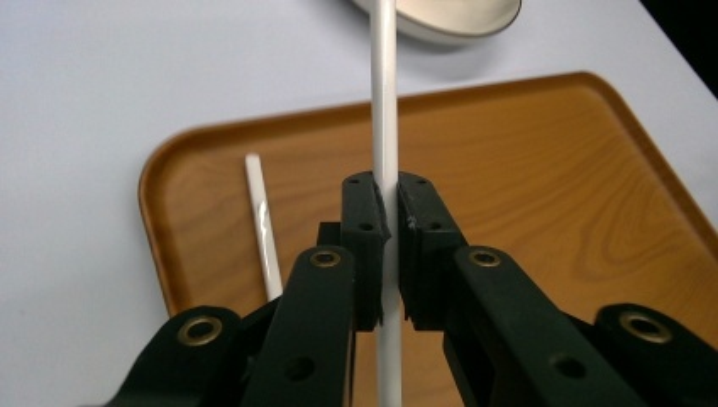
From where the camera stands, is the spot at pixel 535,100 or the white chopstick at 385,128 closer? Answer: The white chopstick at 385,128.
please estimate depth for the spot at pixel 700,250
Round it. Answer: ~29 cm.
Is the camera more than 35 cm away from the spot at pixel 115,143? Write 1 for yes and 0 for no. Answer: 0
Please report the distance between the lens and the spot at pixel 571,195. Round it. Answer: ~26 cm.
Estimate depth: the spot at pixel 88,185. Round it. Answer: ~15 cm.
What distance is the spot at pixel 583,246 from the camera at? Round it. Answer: ~24 cm.
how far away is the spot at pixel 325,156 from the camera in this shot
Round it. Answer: ~19 cm.
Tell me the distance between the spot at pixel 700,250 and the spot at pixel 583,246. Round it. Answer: ~13 cm.
